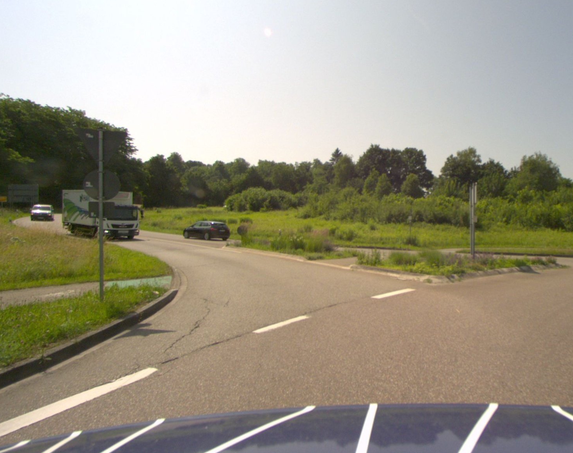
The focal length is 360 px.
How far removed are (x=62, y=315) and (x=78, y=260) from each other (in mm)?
6668

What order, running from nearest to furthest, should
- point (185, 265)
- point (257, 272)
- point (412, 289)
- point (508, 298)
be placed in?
point (508, 298) < point (412, 289) < point (257, 272) < point (185, 265)

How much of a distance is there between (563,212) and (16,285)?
3548 centimetres

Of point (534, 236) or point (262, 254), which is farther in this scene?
point (534, 236)

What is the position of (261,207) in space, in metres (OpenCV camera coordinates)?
(-3.36, -3.18, 63.15)

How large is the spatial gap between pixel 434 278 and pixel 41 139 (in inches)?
3440

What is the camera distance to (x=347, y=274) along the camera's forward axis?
11.6 m

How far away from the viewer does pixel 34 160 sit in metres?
73.9

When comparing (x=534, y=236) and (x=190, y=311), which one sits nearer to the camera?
(x=190, y=311)

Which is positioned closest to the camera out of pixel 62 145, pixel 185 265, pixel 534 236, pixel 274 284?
pixel 274 284

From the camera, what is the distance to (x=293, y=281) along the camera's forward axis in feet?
36.2

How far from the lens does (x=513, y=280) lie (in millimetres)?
9233

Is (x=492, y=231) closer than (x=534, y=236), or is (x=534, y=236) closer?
(x=534, y=236)

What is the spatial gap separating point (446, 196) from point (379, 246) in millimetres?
26802

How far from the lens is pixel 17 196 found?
217 feet

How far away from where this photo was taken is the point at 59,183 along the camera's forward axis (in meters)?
85.8

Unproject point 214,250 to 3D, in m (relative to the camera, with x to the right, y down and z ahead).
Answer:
(-3.70, 1.37, 21.78)

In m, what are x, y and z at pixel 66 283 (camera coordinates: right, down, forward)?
(-5.85, 1.61, 11.82)

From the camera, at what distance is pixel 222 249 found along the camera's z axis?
865 inches

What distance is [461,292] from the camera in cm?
797

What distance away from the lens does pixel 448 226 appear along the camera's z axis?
101 ft

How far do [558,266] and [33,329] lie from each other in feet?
48.0

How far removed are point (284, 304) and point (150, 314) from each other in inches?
97.2
